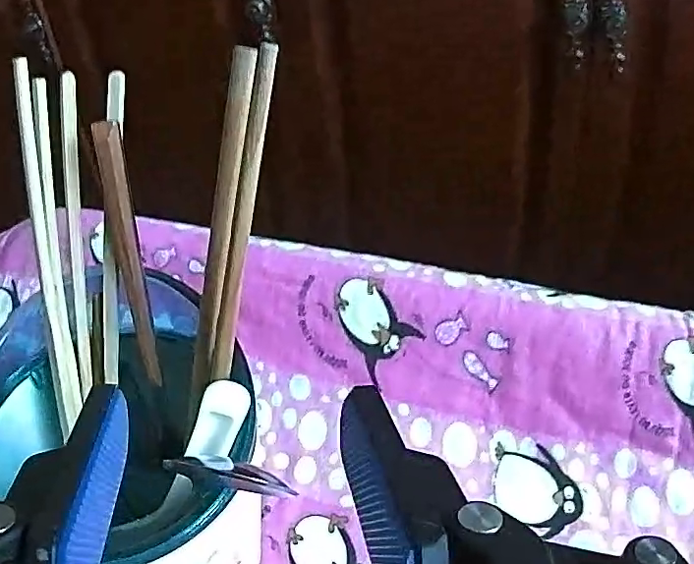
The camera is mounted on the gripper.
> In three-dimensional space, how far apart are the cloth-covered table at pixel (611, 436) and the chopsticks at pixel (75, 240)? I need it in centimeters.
28.7 cm
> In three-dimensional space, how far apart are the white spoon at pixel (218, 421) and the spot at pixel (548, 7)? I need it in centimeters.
63.3 cm
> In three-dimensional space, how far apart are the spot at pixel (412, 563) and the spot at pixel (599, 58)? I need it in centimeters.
70.6 cm
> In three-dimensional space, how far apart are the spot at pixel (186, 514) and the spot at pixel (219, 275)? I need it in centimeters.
8.4 cm
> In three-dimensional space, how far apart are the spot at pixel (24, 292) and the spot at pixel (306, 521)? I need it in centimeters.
27.0 cm
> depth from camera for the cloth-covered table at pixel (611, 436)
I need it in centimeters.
30.5 cm
